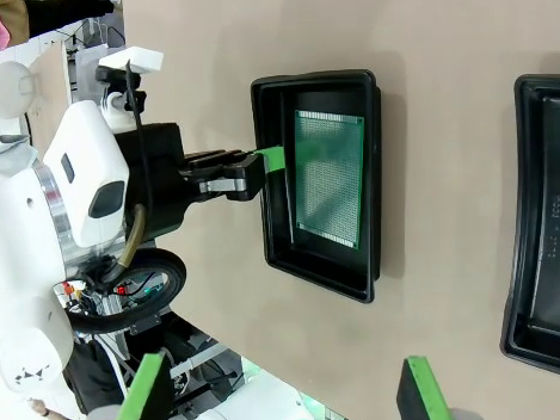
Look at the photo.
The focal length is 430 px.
(1) Please report the distance between the lens and point [467, 6]. (Unit: meters) Leave out the unit.
Solution: 0.253
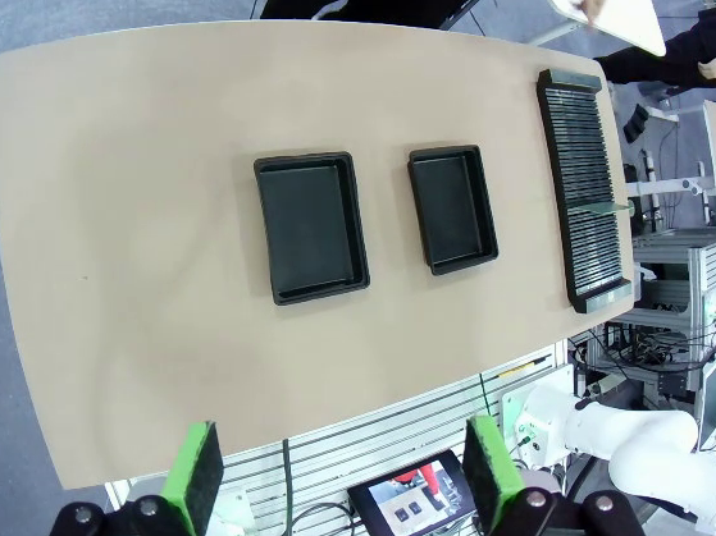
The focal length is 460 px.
(2) Please report the distance between the lens and point [121, 78]. (Unit: meters) Leave out the unit.
Solution: 0.511
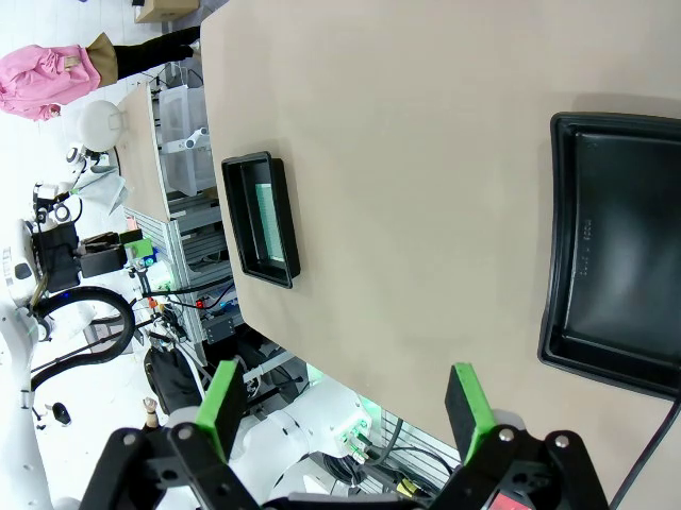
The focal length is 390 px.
(3) Please report the distance between the lens and point [558, 33]. (Unit: meters) Leave out the unit.
Solution: 0.206
